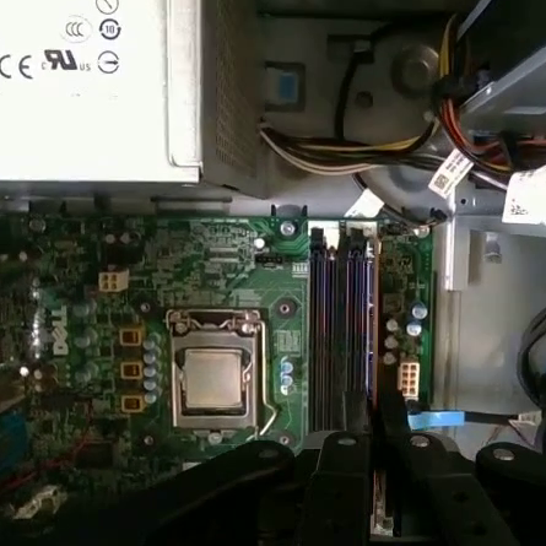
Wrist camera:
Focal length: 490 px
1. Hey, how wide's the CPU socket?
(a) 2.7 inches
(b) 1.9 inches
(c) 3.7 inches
(b)
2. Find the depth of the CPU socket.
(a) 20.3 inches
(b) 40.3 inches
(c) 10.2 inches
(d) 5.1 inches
(c)
